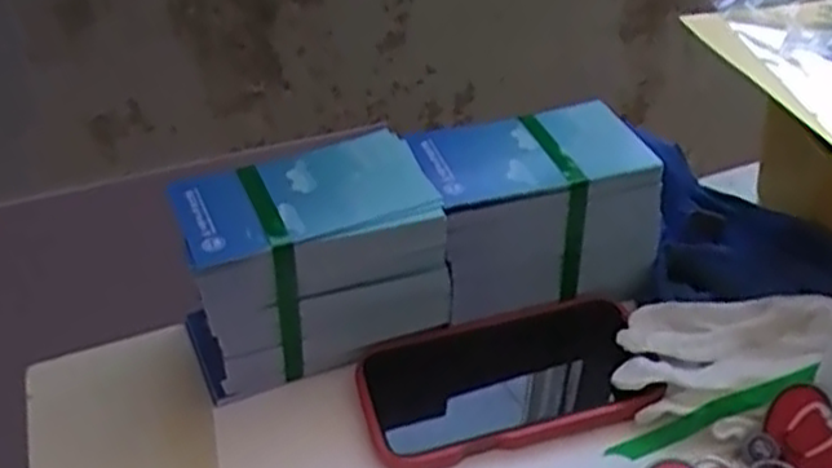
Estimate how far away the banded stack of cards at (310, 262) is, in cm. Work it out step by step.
Edges: (195, 282), (445, 215)
Physical size: about 15.1 cm
Apparent size = sqrt((445 - 195)^2 + (282 - 215)^2) = 259 px
Focal length: about 850 px
Depth = focal length * physical size / apparent size = 850 * 15.1 / 259 = 49.6 cm
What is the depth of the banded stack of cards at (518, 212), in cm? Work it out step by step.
Edges: (447, 230), (660, 189)
Physical size: about 13.6 cm
Apparent size = sqrt((660 - 447)^2 + (230 - 189)^2) = 217 px
Depth = focal length * physical size / apparent size = 850 * 13.6 / 217 = 53.3 cm
